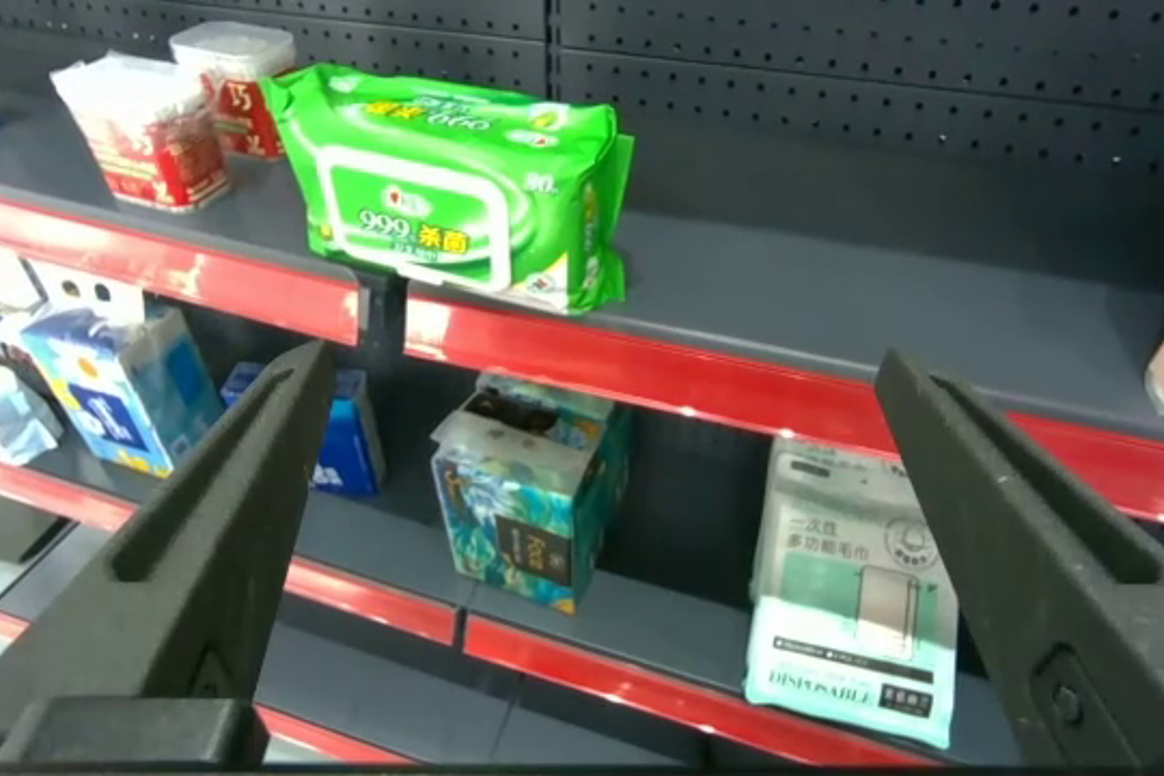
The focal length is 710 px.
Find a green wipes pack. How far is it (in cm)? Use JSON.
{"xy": [460, 175], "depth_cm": 36.1}
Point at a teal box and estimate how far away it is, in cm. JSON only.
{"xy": [123, 369], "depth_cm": 72.4}
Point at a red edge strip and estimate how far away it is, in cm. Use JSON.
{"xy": [766, 729], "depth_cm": 64.2}
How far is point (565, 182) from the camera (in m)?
0.35
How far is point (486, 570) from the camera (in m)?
0.71
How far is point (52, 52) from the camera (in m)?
0.75
